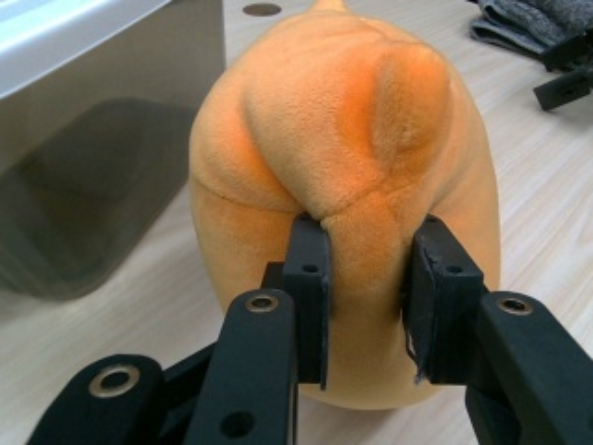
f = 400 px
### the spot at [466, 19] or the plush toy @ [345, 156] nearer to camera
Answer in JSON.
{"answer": "plush toy @ [345, 156]"}

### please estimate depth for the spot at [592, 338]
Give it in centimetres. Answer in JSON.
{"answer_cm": 19.6}

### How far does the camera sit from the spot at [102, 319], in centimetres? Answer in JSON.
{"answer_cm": 21.6}

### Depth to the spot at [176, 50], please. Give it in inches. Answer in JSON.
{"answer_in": 9.3}

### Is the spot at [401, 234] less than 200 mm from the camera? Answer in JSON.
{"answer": true}

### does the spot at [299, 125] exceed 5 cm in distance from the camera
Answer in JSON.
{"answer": true}

